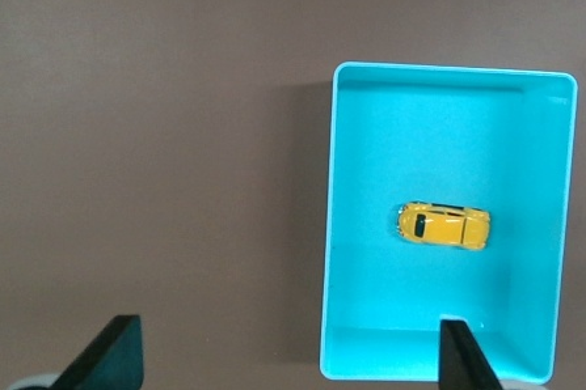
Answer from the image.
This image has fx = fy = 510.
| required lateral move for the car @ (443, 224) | right |
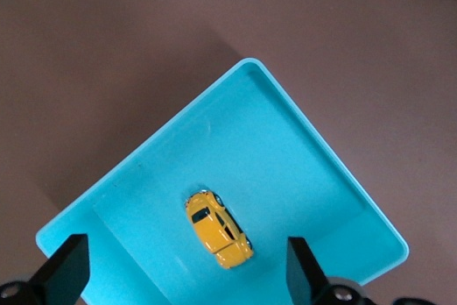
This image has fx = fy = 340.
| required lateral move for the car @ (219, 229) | right |
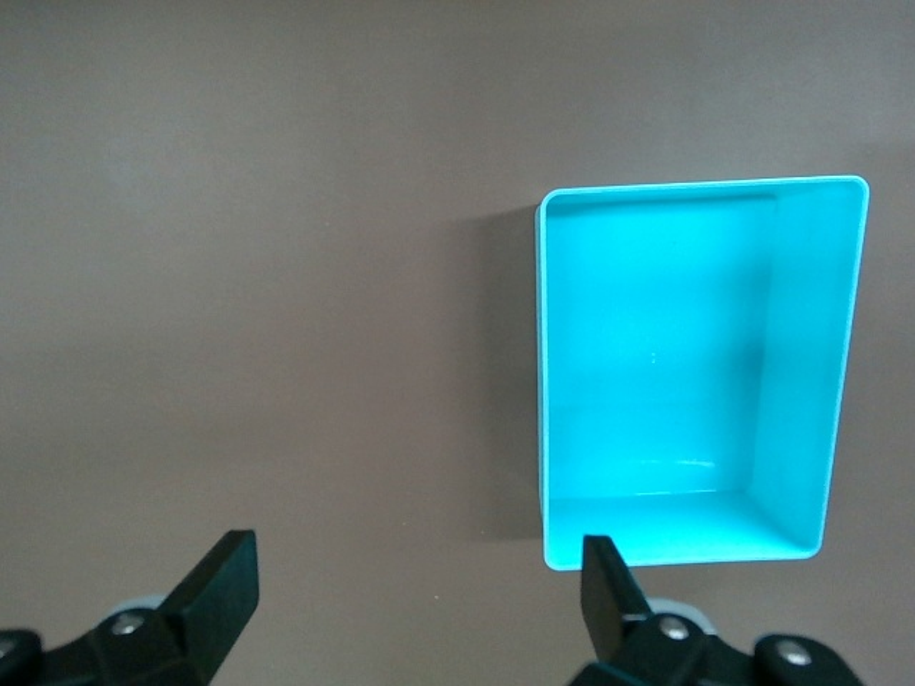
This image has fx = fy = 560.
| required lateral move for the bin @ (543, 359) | right |
